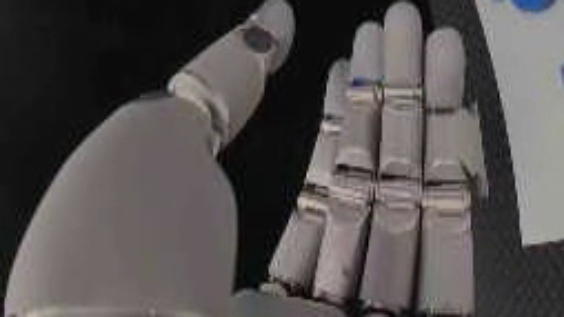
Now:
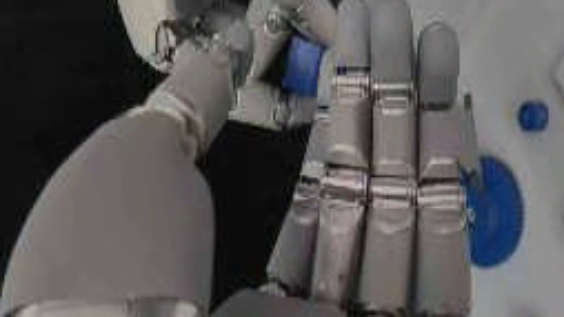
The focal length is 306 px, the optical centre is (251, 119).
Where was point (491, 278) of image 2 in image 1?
[547, 23]
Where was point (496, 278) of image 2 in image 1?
[551, 21]
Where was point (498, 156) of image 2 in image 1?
out of view
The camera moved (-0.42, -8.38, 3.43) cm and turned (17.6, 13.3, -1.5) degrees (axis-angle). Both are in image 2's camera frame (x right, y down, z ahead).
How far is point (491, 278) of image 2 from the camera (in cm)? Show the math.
In image 1: (547, 23)
Lens distortion: too large to triangulate
Estimated depth ≈ 16.5 cm
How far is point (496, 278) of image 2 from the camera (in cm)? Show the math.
In image 1: (551, 21)
Lens distortion: too large to triangulate
Estimated depth ≈ 16.0 cm
